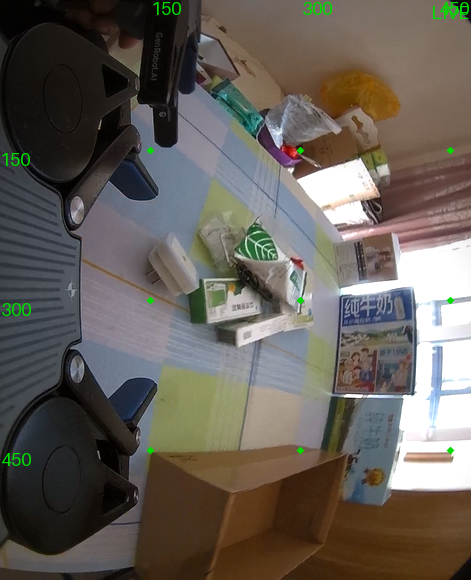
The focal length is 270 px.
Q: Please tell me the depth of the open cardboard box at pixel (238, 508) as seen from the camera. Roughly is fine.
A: It's about 36 centimetres away.
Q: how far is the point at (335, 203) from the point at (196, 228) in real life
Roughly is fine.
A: About 136 centimetres apart.
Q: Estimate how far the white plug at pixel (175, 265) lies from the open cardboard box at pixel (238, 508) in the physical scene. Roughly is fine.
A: Best guess: 42 centimetres.
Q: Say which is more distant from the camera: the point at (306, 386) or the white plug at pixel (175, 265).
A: The point at (306, 386) is deeper.
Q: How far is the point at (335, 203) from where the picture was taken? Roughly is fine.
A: About 145 centimetres.
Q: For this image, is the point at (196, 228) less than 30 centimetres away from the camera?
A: no
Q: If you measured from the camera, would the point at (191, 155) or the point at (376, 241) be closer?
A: It looks like the point at (191, 155) is nearer.
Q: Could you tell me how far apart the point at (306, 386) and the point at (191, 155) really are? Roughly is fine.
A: The distance is about 51 centimetres.
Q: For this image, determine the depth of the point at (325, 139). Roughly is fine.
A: Approximately 115 centimetres.
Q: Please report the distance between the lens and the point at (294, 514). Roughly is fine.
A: Depth: 39 centimetres.
